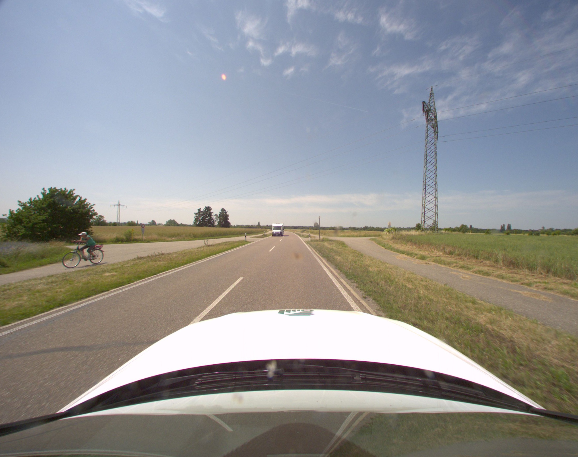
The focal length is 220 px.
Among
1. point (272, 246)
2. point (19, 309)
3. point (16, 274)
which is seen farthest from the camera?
point (272, 246)

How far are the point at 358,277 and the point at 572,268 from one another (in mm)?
7168

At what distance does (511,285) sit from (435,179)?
131 ft

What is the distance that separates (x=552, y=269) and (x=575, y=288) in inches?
93.8

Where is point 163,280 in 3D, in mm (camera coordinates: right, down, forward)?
(-3924, 1597, 6529)

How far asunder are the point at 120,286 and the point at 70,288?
1093 mm

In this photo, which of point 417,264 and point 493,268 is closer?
point 493,268

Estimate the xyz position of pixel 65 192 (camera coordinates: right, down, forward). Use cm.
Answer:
(-2807, -419, 2668)

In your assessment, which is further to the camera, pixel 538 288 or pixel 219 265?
pixel 219 265

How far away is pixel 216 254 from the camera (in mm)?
13224

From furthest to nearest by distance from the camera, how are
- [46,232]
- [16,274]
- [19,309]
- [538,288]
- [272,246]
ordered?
[46,232] > [272,246] > [16,274] > [538,288] > [19,309]

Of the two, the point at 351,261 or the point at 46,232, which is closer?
the point at 351,261

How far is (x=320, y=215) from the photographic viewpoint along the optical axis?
24712 millimetres

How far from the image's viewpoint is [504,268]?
8.63 metres

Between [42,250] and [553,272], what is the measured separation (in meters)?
23.7

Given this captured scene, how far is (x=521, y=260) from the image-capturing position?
8719 mm

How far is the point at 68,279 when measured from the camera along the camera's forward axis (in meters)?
6.93

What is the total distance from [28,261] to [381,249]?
20.8 meters

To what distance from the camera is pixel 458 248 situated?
12.4 meters

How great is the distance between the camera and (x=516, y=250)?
36.2ft

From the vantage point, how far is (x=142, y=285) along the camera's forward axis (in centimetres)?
610

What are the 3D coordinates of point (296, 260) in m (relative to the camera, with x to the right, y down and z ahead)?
(0.15, 1.55, 10.34)

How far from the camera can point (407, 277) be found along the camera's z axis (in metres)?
6.71
